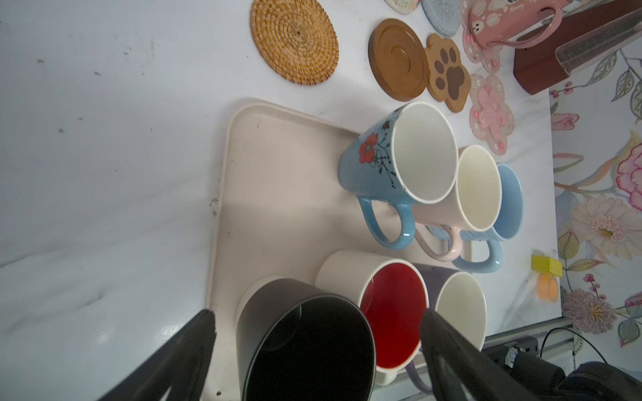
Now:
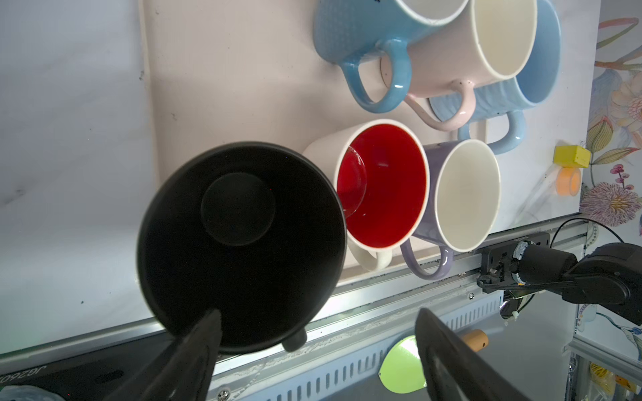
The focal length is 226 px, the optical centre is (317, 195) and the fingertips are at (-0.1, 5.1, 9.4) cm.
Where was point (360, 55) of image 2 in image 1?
[374, 198]
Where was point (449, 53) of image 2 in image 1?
[441, 209]
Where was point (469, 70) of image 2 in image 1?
[456, 222]
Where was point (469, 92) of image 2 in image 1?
[457, 236]
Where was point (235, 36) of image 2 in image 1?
[283, 174]
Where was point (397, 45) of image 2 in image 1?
[404, 208]
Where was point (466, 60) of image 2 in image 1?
[454, 216]
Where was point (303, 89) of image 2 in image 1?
[327, 211]
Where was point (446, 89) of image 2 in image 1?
[440, 226]
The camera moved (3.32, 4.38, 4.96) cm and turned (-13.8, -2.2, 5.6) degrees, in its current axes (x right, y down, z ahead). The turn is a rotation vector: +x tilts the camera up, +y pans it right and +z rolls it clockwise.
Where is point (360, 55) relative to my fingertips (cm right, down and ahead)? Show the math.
Match in image 1: (374, 198)
Lens distortion: small, but non-square pixels can throw off triangulation
Estimated depth ≈ 17.6 cm
Right of the camera ≈ 3.4 cm
Down from the camera ≈ -10.2 cm
From the fingertips = (right, down, depth) - fingertips = (3.4, -10.2, 17.6) - (-0.1, 5.1, 9.4) = (3.5, -15.3, 8.2) cm
Would closing now pinch that exact spot? no
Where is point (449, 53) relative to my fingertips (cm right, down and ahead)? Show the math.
Match in image 1: (441, 209)
Lens distortion: small, but non-square pixels can throw off triangulation
Estimated depth ≈ 16.4 cm
Right of the camera ≈ 9.6 cm
Down from the camera ≈ -9.6 cm
From the fingertips = (right, down, depth) - fingertips = (9.6, -9.6, 16.4) - (-0.1, 5.1, 9.4) = (9.7, -14.7, 7.0) cm
Would closing now pinch that exact spot? no
